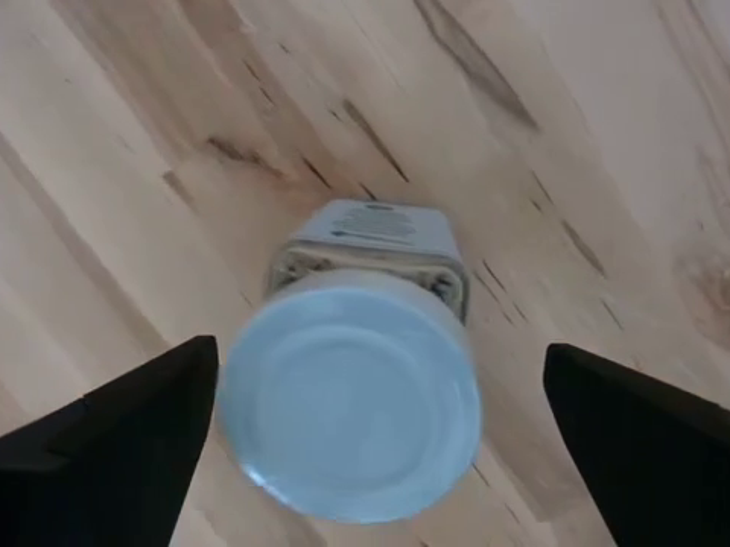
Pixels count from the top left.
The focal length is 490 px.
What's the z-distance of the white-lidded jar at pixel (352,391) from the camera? The camera sees the white-lidded jar at pixel (352,391) at a depth of 7.9 cm.
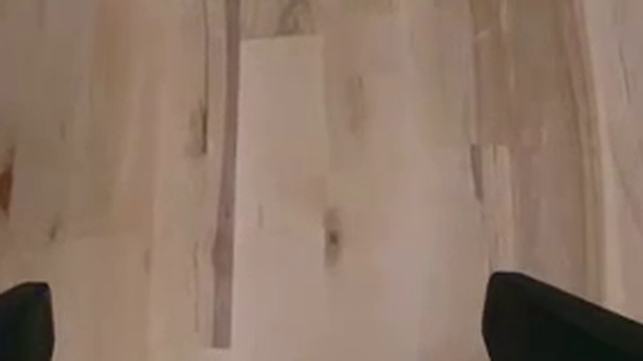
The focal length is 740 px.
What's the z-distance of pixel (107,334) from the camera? The camera sees pixel (107,334) at a depth of 37.0 cm.
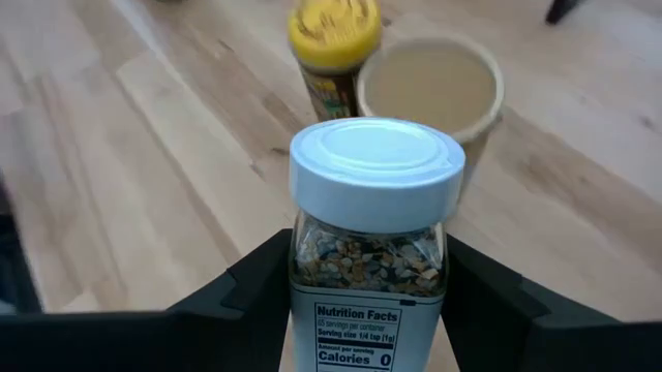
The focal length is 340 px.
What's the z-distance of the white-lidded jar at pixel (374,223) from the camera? The camera sees the white-lidded jar at pixel (374,223) at a depth of 7.3 cm.
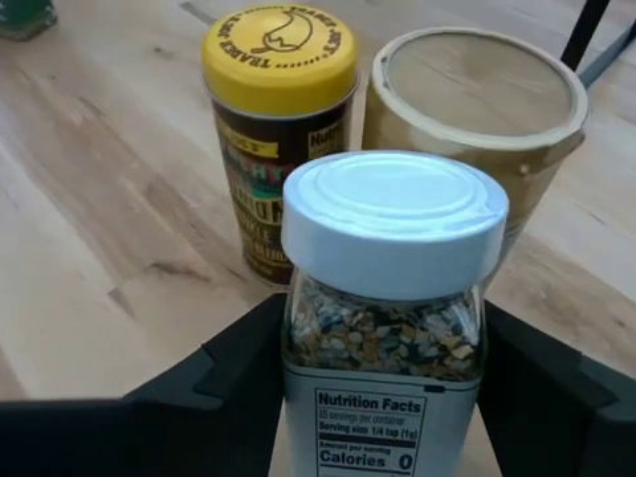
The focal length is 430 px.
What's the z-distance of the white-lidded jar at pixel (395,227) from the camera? The camera sees the white-lidded jar at pixel (395,227) at a depth of 6.9 cm.
